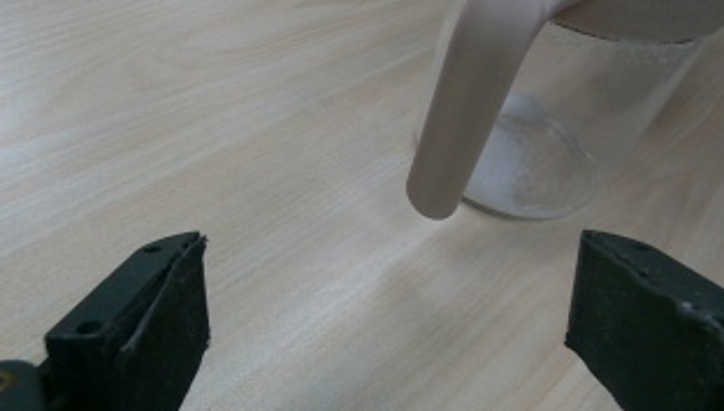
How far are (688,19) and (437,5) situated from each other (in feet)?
0.597

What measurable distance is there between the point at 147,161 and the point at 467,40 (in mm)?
129

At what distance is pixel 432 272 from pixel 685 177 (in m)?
0.129

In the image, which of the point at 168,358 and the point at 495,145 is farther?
the point at 495,145

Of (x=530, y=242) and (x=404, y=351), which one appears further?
(x=530, y=242)

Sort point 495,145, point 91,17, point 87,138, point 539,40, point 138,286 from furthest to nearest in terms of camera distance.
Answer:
point 91,17 → point 87,138 → point 495,145 → point 539,40 → point 138,286

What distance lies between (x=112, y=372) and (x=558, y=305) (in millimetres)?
143

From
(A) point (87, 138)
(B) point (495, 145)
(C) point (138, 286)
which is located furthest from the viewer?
(A) point (87, 138)

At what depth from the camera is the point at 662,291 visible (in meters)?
0.074

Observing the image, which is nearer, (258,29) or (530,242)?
(530,242)

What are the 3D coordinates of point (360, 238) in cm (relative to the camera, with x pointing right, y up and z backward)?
(-0.1, -1.1, -17.7)

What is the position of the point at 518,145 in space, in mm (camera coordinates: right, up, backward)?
(51, 20, -167)

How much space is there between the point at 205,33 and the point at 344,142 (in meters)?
0.099

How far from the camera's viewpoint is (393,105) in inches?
8.96

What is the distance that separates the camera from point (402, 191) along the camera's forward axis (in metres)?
0.194

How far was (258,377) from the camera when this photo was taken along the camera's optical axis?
0.141 metres

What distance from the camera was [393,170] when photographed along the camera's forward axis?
201mm

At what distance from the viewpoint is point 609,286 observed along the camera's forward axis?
3.37 inches

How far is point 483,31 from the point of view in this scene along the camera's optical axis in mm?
116

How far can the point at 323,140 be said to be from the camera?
207 millimetres

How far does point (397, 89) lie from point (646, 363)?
17.9 cm

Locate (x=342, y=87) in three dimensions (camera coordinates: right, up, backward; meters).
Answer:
(-0.009, 0.054, -0.232)

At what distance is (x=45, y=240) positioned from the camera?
6.35 inches
